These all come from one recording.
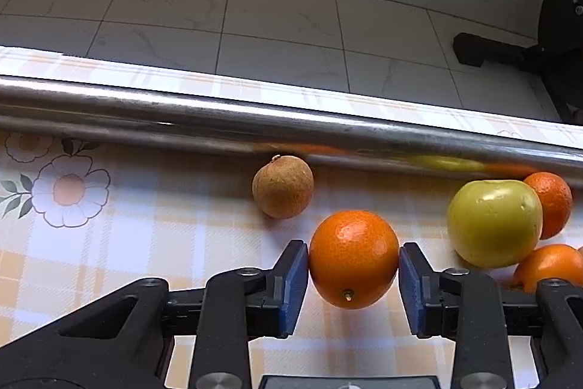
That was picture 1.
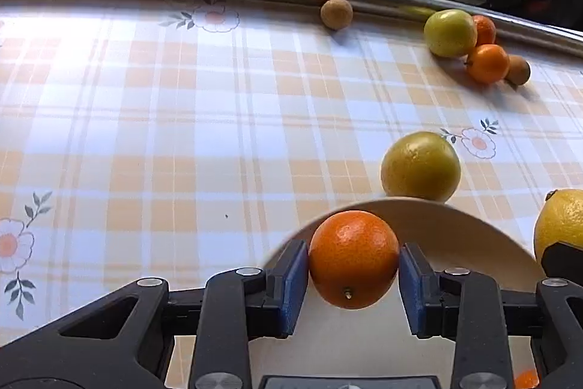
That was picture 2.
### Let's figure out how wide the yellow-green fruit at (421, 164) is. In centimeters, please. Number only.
4.6

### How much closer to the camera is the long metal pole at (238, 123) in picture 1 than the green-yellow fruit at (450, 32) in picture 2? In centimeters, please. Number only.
16.9

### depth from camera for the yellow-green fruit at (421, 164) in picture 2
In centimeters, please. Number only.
24.7

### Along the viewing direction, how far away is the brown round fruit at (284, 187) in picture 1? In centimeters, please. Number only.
19.0

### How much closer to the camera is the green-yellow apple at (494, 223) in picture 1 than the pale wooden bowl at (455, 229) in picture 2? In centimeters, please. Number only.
5.2

